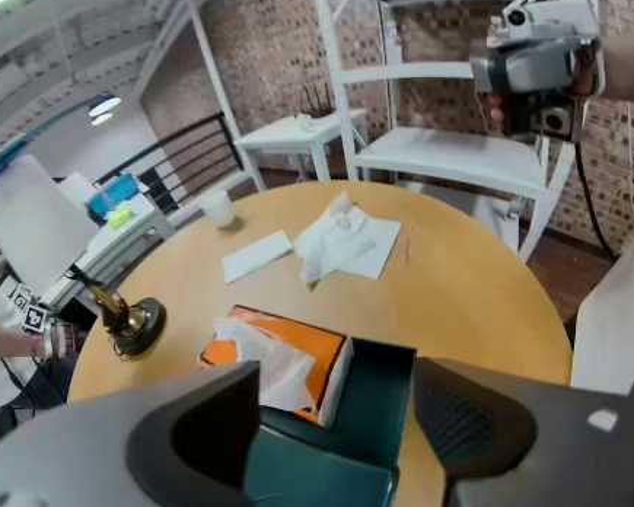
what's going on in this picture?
a gripper is held over a round wooden table with an orange tissue box, some white papers, a crumpled tissue, a white cup and a brass-coloured object on a dark base, in a room with brick walls and white shelves.

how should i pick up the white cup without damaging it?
gently by its sides, without squeezing hard

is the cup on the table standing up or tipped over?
it's standing upright.

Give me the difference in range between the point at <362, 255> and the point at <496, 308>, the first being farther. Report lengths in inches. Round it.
~6 inches

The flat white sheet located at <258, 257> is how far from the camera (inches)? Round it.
~18 inches

